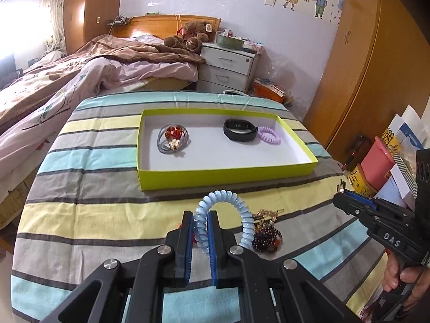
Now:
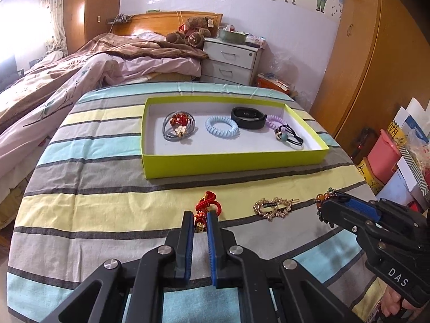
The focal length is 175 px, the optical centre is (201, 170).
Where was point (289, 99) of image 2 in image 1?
[282, 108]
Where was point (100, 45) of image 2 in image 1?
[99, 47]
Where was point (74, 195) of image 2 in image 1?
[75, 205]
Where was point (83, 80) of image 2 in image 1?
[81, 85]
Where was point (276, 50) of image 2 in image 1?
[273, 56]
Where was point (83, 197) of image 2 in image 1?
[83, 207]
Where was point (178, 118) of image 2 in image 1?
[172, 131]
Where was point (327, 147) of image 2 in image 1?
[315, 159]
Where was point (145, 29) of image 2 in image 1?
[144, 31]
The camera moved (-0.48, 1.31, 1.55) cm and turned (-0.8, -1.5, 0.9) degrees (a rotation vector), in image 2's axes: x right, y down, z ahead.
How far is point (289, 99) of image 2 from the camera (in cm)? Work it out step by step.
In image 1: (282, 108)
Lens distortion: too large to triangulate
Depth ≈ 44.6 cm
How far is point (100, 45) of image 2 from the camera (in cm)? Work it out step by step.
In image 1: (99, 47)
Lens distortion: too large to triangulate
Depth ≈ 124.2 cm
